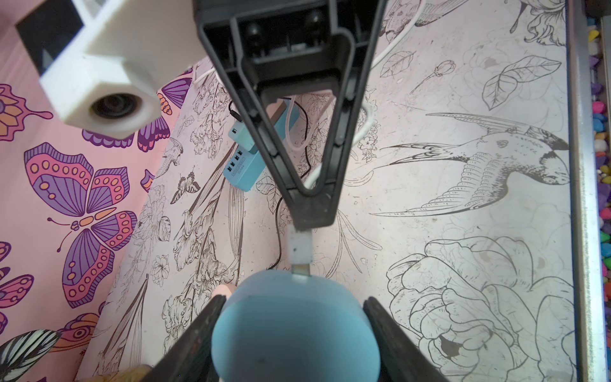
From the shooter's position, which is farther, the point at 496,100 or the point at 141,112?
the point at 496,100

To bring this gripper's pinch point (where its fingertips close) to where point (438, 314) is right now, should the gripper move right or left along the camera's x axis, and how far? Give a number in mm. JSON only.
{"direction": "right", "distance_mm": 132}

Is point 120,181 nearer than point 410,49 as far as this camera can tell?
No

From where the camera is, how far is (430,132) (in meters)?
0.247

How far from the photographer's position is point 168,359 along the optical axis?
0.206ft

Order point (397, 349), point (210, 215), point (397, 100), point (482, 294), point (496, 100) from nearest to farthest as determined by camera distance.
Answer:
point (397, 349) → point (482, 294) → point (496, 100) → point (397, 100) → point (210, 215)

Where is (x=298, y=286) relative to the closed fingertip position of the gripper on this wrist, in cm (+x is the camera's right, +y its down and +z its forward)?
(0.1, -1.8, -1.9)

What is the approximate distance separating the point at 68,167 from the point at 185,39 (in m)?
0.557

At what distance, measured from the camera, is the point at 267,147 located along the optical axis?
8.3 centimetres

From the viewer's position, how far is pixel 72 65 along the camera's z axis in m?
0.081

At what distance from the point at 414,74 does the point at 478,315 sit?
25.8 centimetres

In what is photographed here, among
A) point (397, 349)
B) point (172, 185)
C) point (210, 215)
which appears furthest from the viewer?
point (172, 185)

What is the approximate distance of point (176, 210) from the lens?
0.457 m

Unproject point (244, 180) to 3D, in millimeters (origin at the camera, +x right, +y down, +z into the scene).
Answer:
(-83, -11, 348)

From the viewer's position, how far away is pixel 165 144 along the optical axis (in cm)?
60.5

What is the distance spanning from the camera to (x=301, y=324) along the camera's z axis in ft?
0.225

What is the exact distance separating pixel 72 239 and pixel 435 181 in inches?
27.02

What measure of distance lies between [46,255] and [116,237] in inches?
4.58

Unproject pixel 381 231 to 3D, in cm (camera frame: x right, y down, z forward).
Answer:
(9.7, 4.6, 24.2)

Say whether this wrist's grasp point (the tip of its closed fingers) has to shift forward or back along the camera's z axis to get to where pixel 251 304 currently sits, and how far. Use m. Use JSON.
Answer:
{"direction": "back", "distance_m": 0.024}

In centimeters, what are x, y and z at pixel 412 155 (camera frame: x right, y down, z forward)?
(13.7, -3.4, 24.9)

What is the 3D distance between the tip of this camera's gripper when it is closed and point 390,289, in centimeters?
16.7

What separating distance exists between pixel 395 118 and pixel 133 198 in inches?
24.43

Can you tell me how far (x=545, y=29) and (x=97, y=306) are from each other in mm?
886

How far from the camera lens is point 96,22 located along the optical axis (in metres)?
0.078

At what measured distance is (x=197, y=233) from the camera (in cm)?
40.0
